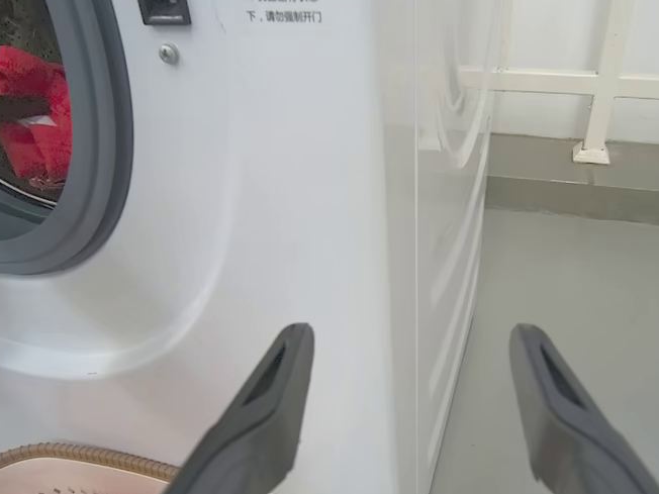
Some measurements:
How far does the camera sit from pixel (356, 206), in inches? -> 8.8
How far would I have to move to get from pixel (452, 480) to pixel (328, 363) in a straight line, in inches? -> 13.1
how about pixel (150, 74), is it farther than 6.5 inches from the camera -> yes
